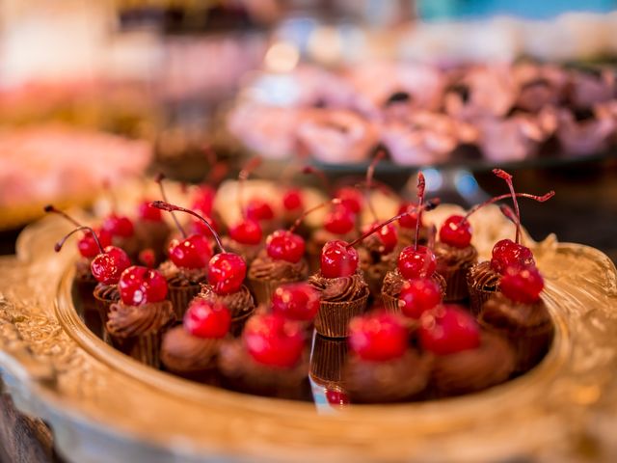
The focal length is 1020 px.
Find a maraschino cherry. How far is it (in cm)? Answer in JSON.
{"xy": [462, 224], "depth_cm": 52.1}
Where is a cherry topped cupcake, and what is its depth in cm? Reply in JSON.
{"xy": [501, 254], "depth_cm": 48.5}
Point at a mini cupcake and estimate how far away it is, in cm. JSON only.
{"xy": [521, 315], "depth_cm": 45.6}
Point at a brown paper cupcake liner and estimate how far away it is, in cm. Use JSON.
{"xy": [266, 288], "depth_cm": 53.3}
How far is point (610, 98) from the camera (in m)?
0.71
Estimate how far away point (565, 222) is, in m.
0.72
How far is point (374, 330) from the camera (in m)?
0.42
